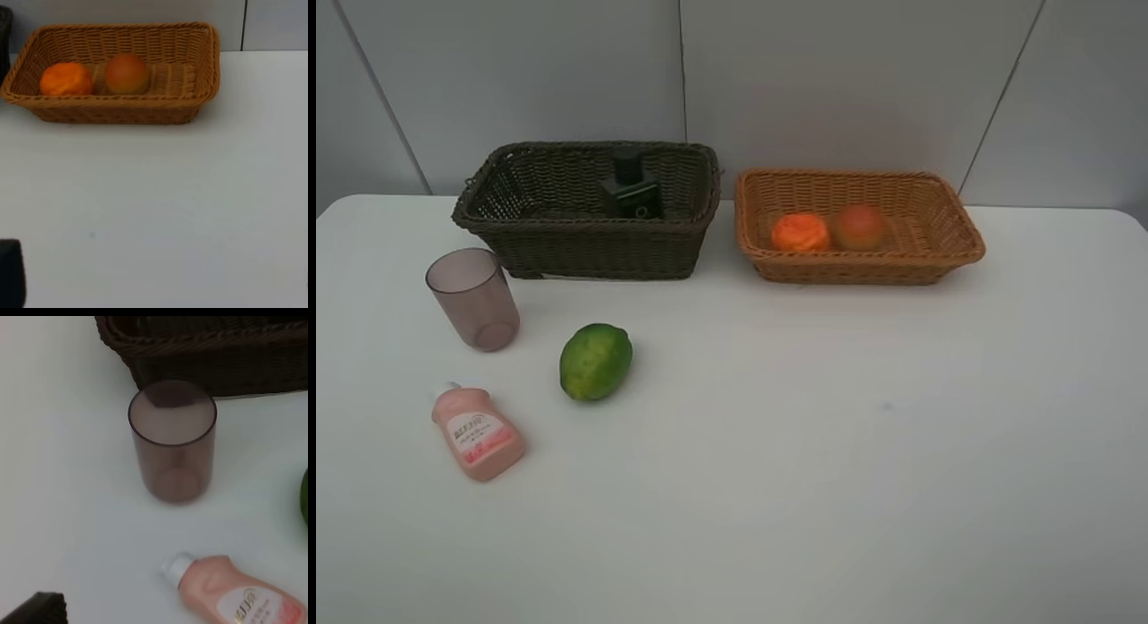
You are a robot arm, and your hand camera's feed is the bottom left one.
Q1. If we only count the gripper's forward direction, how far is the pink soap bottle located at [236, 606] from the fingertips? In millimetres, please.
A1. approximately 210 mm

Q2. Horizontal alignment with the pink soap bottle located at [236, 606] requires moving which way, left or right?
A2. right

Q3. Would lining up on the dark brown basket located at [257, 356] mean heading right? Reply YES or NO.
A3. YES

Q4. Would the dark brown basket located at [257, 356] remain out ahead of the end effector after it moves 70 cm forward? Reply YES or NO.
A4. NO

